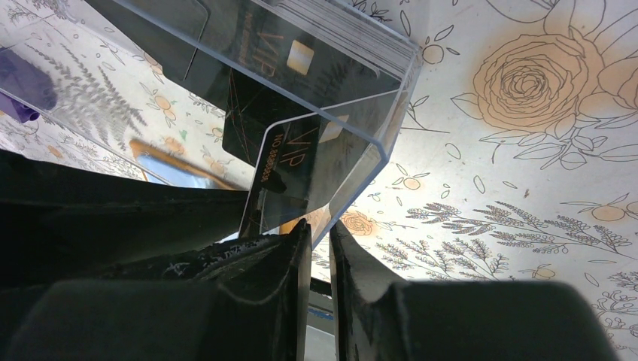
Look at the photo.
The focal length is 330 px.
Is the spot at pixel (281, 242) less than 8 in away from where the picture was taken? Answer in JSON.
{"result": true}

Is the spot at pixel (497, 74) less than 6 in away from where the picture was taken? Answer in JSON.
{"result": true}

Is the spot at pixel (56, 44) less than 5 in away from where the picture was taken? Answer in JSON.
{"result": false}

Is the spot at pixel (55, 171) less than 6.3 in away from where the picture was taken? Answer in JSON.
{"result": true}

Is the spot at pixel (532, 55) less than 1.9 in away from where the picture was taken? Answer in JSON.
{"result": false}

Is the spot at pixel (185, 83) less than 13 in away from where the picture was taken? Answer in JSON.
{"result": true}

